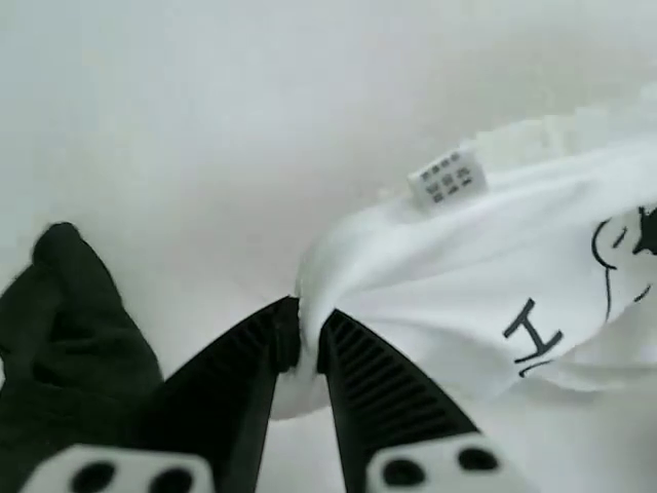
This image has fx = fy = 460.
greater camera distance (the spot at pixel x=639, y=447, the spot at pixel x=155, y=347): the spot at pixel x=155, y=347
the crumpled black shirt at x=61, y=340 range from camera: 30.6 centimeters
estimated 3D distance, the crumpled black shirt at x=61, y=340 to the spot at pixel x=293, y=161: 19.2 centimeters
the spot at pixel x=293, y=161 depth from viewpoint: 29.8 centimeters
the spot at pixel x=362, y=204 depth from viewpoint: 29.0 centimeters
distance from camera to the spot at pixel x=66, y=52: 32.8 centimeters
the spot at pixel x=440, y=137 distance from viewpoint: 27.7 centimeters
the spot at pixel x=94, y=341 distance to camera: 30.8 centimeters
